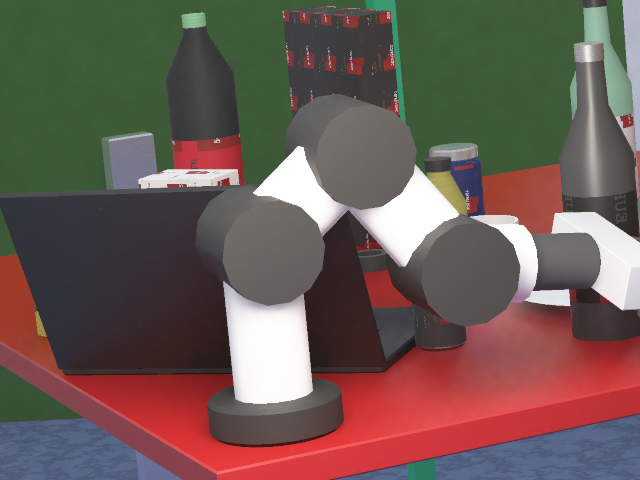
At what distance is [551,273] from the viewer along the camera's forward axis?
88.88 inches

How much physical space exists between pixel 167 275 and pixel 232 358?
224 mm

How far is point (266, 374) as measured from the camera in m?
2.209

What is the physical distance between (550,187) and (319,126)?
125.7cm

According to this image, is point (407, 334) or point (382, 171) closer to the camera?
point (382, 171)

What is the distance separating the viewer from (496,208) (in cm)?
328.0

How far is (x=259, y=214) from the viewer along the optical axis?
2.165 metres

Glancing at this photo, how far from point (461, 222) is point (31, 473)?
357.6 centimetres

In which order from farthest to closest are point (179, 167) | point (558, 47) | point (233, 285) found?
1. point (558, 47)
2. point (179, 167)
3. point (233, 285)

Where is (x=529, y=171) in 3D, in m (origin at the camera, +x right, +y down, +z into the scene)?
(0.306, -0.100, 3.553)

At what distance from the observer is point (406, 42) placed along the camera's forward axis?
5.798m

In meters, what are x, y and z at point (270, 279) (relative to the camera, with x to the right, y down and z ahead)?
(-0.044, 0.035, 2.177)

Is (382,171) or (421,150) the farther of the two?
(421,150)

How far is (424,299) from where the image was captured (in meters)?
2.191

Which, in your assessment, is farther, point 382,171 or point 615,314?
point 615,314

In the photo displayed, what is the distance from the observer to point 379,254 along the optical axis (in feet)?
9.645

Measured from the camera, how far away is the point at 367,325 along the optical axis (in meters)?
2.400

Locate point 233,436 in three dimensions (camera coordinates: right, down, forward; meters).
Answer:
(-0.079, 0.178, 2.205)

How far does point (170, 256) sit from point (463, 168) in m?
0.636

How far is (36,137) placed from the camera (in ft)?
19.596

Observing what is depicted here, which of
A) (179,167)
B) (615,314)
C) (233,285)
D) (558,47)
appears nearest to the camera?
(233,285)

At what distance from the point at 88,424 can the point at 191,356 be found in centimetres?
358.8

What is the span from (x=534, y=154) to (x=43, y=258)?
3449 millimetres
